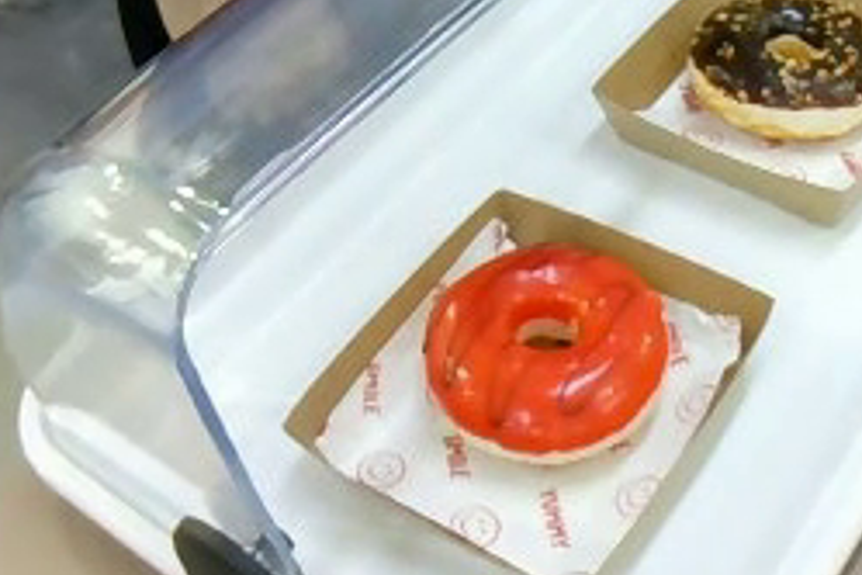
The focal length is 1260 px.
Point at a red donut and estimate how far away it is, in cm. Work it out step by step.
Position in the image: (548, 344)
Edges: (427, 353), (666, 353)
Span in pixels = 666 − 427 = 239 px
True span ≈ 8.8 cm
Distance = focal length × true span ÷ span in pixels = 1260 × 8.8 ÷ 239 = 46.4 cm
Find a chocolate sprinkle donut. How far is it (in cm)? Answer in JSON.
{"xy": [770, 50], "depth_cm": 57.8}
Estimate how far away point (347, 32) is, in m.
0.354
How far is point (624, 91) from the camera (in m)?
0.569
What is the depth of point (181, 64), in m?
0.362
